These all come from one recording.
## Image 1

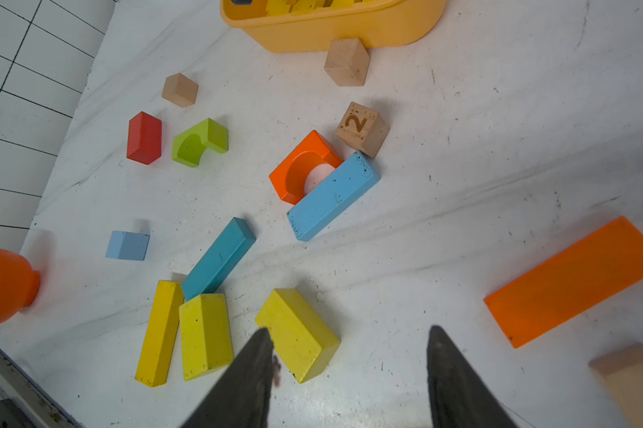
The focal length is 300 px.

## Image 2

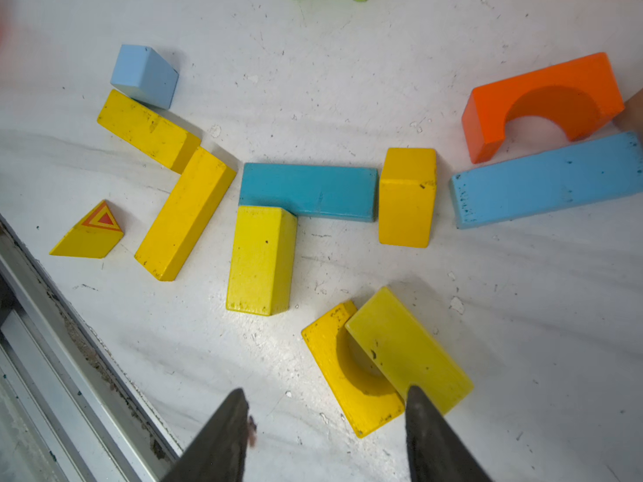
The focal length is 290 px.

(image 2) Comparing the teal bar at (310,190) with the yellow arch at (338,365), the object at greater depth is the teal bar.
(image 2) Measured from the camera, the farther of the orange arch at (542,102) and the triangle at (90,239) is the triangle.
